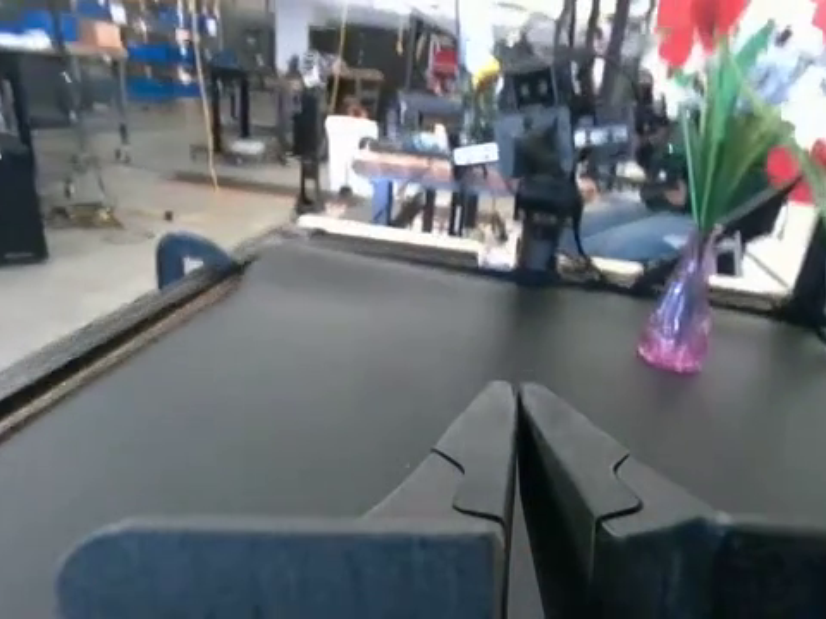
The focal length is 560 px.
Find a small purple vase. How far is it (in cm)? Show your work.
Location: (673, 349)
Edges: (666, 368), (710, 234)
Size in the image = √((710 − 666)² + (368 − 234)²) = 141 px
Actual size ≈ 14.1 cm
Depth = focal length × actual size / size in the image = 560 × 14.1 / 141 = 56.0 cm
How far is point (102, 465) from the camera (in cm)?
35.8
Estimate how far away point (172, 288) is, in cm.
59.7
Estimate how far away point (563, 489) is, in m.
0.071
